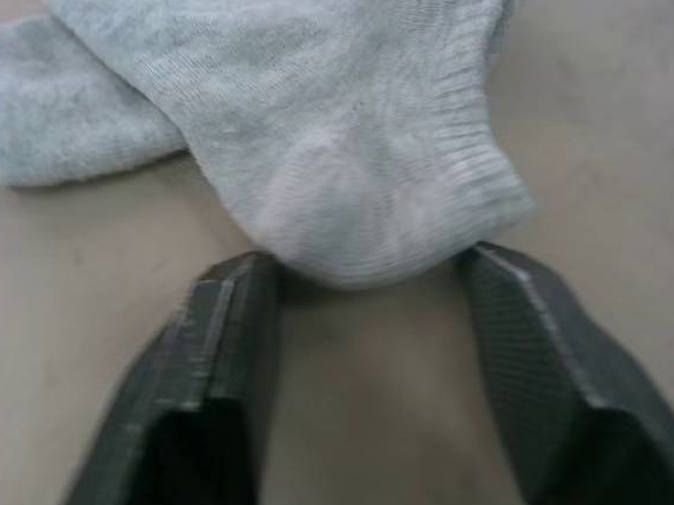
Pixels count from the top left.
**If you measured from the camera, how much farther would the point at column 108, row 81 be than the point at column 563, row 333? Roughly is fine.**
0.05 m

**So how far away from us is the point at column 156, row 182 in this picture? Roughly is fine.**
0.11 m

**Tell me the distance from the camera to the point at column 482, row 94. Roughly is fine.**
0.10 m

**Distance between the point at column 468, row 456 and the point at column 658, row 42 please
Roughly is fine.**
0.14 m

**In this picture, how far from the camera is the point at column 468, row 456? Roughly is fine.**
0.08 m

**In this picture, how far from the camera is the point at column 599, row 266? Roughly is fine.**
0.10 m

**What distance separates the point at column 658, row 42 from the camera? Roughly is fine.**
0.14 m

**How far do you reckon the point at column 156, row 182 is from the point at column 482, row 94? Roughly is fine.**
0.08 m

